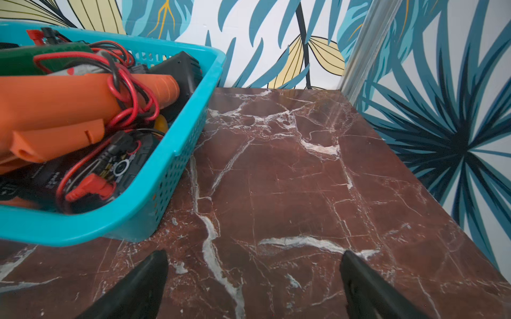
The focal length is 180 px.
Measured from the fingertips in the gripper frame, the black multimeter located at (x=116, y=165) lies 10 cm to the left, 2 cm up and 6 cm forward.
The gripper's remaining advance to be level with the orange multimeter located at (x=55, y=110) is 4 cm.
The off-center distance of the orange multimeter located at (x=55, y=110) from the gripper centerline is 11 cm to the left.
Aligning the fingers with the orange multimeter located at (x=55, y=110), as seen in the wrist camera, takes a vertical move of 6 cm up.
